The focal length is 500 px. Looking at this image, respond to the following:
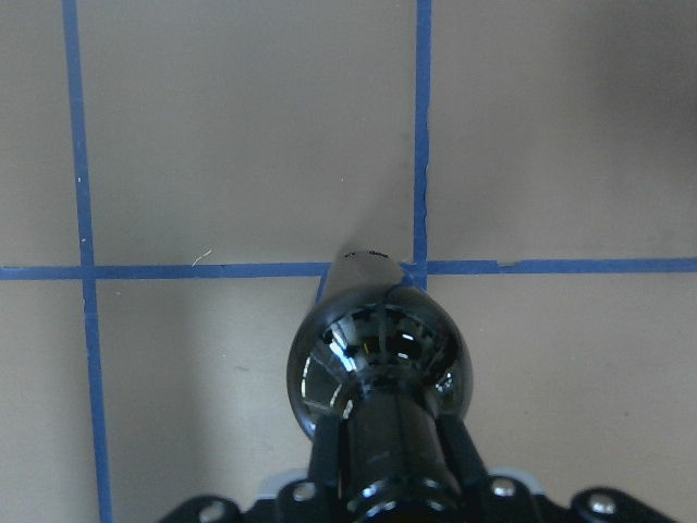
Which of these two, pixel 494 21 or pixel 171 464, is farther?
pixel 171 464

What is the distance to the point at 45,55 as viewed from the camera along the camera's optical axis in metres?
0.35

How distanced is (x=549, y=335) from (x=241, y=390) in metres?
0.23

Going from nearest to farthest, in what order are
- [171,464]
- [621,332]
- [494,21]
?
[494,21]
[621,332]
[171,464]

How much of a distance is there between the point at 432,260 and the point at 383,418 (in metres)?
0.23

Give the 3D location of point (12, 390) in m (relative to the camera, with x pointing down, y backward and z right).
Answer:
(0.101, -0.384, -0.263)

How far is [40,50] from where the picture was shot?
1.150 feet

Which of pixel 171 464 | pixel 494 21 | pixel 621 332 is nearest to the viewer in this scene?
pixel 494 21

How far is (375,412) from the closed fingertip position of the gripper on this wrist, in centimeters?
2.2

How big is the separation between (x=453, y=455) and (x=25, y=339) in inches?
14.50

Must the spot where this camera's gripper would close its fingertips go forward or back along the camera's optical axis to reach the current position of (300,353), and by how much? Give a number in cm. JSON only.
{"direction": "forward", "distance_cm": 3.6}

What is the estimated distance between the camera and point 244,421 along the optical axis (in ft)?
1.25

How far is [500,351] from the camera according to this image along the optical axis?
36.7cm

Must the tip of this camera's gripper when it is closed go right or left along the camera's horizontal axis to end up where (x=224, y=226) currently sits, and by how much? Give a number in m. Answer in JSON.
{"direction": "left", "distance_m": 0.104}

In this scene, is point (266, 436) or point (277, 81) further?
point (266, 436)

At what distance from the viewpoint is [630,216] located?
0.35m

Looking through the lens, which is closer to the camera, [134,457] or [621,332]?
[621,332]

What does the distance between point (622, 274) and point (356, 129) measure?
214 mm

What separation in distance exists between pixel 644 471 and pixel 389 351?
1.022 feet

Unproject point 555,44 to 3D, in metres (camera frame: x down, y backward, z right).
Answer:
(-0.145, -0.339, 0.136)

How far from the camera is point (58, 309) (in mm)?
374

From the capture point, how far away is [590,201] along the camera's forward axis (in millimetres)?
351

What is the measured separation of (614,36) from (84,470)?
0.50m

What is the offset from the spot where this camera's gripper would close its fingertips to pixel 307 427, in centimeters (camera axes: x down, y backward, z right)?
(0.4, -2.9, -2.9)

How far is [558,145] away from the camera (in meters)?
0.35

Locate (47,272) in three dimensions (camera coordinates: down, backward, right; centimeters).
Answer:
(1.1, -37.1, -22.7)

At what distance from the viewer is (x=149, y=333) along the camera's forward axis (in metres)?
0.37
